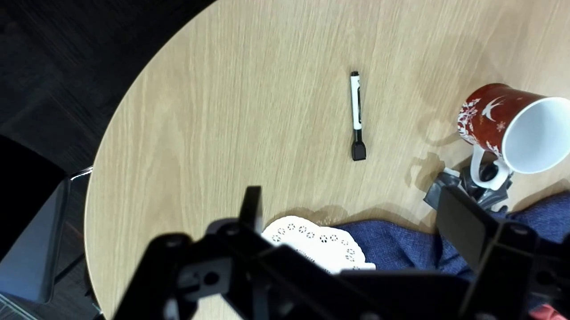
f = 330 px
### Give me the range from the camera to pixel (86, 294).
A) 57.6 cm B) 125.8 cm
B) 125.8 cm

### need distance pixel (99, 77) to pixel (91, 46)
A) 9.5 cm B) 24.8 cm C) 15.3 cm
A) 9.5 cm

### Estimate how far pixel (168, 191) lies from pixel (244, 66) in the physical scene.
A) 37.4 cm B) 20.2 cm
B) 20.2 cm

